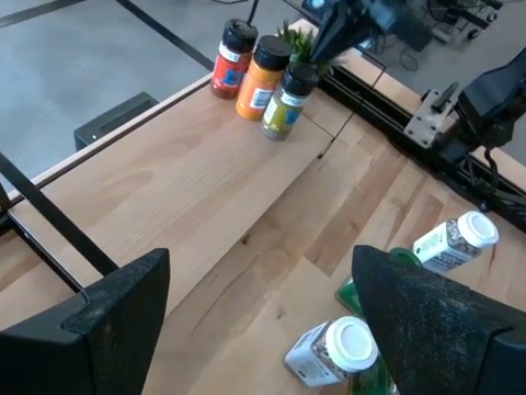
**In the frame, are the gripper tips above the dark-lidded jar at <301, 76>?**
No

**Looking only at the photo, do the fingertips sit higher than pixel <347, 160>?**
No

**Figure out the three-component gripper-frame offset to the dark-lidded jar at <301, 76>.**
Right: 8.3 cm / up: 5.0 cm / forward: 36.0 cm

